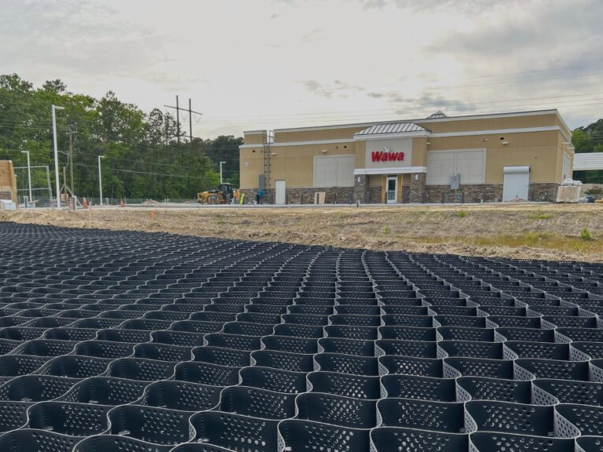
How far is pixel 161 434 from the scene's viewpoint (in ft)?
8.23

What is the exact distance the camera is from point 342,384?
3.09 metres

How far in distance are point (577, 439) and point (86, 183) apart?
222 feet

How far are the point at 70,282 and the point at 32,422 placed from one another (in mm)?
4643

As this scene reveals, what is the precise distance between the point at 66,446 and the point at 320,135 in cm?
3779

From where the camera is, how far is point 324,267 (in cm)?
833

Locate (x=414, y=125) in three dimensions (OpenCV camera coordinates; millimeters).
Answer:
(8811, -7840, 35900)

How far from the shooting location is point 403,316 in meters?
4.79

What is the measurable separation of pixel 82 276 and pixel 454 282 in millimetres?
5893

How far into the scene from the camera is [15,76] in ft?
176

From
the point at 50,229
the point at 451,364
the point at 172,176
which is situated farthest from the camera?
the point at 172,176

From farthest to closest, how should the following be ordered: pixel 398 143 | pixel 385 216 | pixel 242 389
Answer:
pixel 398 143
pixel 385 216
pixel 242 389

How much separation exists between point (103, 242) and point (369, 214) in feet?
50.8

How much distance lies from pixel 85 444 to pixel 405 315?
3.48m

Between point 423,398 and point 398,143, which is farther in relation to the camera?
point 398,143

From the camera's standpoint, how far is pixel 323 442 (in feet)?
7.68

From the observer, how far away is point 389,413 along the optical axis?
107 inches

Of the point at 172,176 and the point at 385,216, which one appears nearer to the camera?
the point at 385,216

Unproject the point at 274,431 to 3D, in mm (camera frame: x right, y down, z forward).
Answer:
(-146, 1095, 2377)

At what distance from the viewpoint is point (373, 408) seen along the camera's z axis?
269 cm

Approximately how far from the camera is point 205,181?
75039mm

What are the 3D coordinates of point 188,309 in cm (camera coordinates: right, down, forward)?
(-131, 97, 511)

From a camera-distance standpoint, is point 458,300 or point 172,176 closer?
point 458,300
